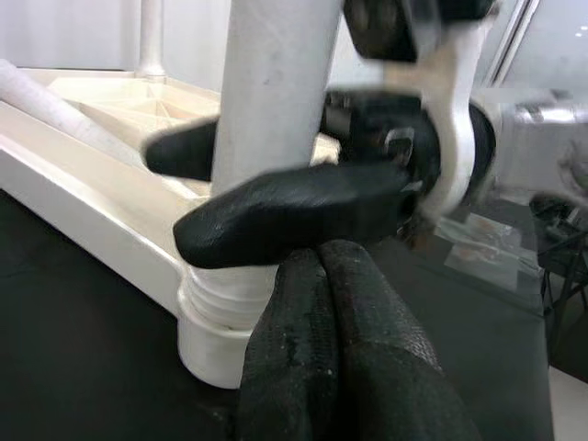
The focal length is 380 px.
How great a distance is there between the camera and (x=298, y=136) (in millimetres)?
110

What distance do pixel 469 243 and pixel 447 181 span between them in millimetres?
242

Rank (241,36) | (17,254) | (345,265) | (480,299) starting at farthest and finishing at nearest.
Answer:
(480,299) > (17,254) > (241,36) > (345,265)

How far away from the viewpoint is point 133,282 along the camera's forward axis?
0.616ft

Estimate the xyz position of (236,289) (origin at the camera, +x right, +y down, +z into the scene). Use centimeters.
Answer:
(-2.2, 2.6, 13.5)

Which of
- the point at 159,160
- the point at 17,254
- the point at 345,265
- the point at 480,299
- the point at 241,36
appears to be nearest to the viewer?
the point at 345,265

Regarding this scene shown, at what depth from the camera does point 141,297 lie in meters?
0.192

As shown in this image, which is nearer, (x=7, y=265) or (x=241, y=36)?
(x=241, y=36)

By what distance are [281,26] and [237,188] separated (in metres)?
0.045

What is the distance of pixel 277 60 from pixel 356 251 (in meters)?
0.057

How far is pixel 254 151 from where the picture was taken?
109mm

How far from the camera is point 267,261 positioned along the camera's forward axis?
0.098 metres

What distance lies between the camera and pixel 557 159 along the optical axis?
15.9cm

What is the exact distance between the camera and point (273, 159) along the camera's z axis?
10.9cm

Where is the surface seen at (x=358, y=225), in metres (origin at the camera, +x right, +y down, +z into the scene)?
(0.018, 0.002, 0.109)

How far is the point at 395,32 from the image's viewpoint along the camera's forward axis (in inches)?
4.60

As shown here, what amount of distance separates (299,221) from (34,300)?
15.2cm

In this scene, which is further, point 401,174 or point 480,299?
point 480,299

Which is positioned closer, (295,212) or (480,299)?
(295,212)

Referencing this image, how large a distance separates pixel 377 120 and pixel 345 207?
44mm

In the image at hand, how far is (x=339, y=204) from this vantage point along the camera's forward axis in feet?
0.332

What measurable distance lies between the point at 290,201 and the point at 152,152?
0.227ft

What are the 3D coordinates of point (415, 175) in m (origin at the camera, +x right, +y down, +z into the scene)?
(0.044, -0.016, 0.138)
